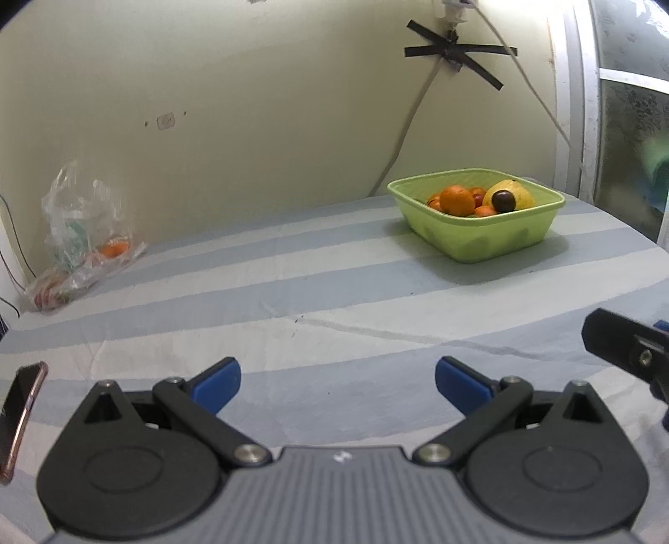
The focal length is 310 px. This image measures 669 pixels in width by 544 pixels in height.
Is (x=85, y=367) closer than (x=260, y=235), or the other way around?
(x=85, y=367)

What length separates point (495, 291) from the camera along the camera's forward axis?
0.26m

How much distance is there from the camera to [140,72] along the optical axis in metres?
0.36

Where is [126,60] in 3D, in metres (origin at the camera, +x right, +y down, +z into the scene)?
(-0.381, -0.403, 0.339)

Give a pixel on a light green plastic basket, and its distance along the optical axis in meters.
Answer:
(480, 238), 0.276 meters

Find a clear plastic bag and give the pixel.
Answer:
(84, 234)

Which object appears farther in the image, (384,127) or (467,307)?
(384,127)

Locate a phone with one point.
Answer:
(18, 414)

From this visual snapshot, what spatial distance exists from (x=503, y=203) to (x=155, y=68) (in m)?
0.57

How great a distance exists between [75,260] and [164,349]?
0.36 metres

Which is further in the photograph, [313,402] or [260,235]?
[260,235]

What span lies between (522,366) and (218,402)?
0.610 feet

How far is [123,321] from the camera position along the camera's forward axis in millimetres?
313

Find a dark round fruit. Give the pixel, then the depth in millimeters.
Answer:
[503, 201], 282 millimeters

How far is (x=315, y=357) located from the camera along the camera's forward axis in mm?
229

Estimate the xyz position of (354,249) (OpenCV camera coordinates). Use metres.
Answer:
(0.015, -0.044, 0.362)

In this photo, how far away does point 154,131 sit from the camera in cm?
42.5

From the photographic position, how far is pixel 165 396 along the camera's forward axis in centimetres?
7.8

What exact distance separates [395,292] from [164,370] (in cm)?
22.2

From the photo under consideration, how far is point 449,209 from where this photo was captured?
1.012 ft

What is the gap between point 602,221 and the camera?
13.00 inches
